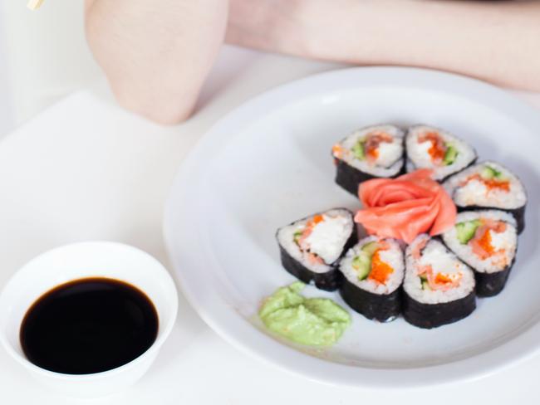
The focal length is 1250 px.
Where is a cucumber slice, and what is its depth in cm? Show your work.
Location: (365, 260)
Edge pixels: (358, 279), (374, 241)
Apparent size = √((374 - 358)² + (279 - 241)²) = 41 px
True size ≈ 2.0 cm
Distance from the camera = focal length × true size / apparent size = 1250 × 2.0 / 41 = 61.0 cm
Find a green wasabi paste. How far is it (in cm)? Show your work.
Location: (304, 317)
Edge pixels: (262, 305), (346, 328)
Apparent size = √((346 - 262)² + (328 - 305)²) = 87 px
True size ≈ 4.1 cm
Distance from the camera = focal length × true size / apparent size = 1250 × 4.1 / 87 = 58.9 cm
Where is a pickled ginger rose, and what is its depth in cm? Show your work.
Location: (405, 207)
Edge pixels: (358, 211), (455, 207)
Apparent size = √((455 - 358)² + (211 - 207)²) = 97 px
True size ≈ 4.8 cm
Distance from the camera = focal length × true size / apparent size = 1250 × 4.8 / 97 = 61.9 cm
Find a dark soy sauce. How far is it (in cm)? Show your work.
Location: (88, 327)
Edge pixels: (20, 339), (156, 314)
Apparent size = √((156 - 20)² + (339 - 314)²) = 138 px
True size ≈ 6.0 cm
Distance from the camera = focal length × true size / apparent size = 1250 × 6.0 / 138 = 54.3 cm
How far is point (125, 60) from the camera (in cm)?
67.4
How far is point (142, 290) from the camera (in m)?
0.563
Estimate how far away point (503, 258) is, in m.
0.604
